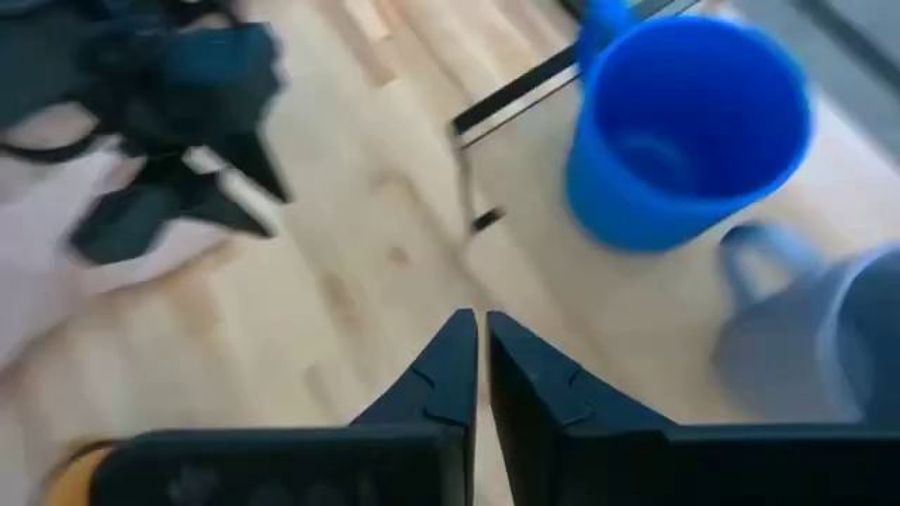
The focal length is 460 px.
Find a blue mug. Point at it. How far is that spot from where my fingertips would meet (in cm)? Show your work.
Where the fingertips would meet: at (490, 332), depth: about 10.9 cm
Blue mug: at (692, 141), depth: about 23.9 cm
Ahead = object depth - fingertip depth = 23.9 - 10.9 = 13.0 cm
Right of the fingertips: about 11.9 cm
Down from the fingertips: about -7.8 cm
Total distance = sqrt(ahead^2 + right^2 + down^2) = sqrt(13.0^2 + 11.9^2 + (-7.8)^2) = 19.3 cm
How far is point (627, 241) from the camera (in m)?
0.232
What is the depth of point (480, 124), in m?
0.262
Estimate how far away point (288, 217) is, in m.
0.446
